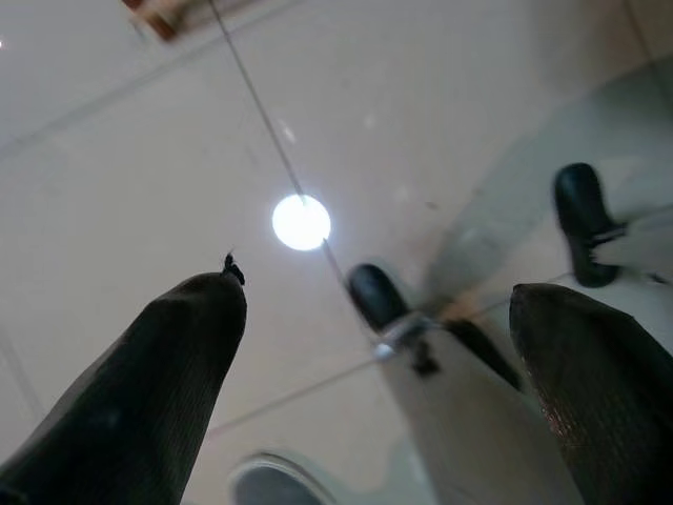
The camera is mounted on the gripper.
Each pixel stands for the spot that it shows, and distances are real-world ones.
Q: Between the point at (576,409) and the point at (393,235), how far is it?
A: Approximately 0.588 metres.
Q: Quick one: depth of the point at (305,159)?
A: Depth: 0.659 metres.
Q: From where this photo was taken, how far away is the point at (393,235)?
A: About 0.659 metres from the camera.
Q: Is the point at (190,51) in excess of 1 metre from the lens? Write 1 for yes and 0 for no.
A: 0
Q: Let me check the distance from the point at (547,258) to the point at (305,159).
A: Around 0.401 metres.
Q: What's the depth of the point at (576,409) in this frame?
A: I'd estimate 0.075 metres.
Q: Kindly provide the distance between the point at (307,449) and the point at (190,51).
A: Roughly 0.658 metres.
Q: What's the distance to the point at (547,258) from the camera position?
A: 0.644 metres or so.
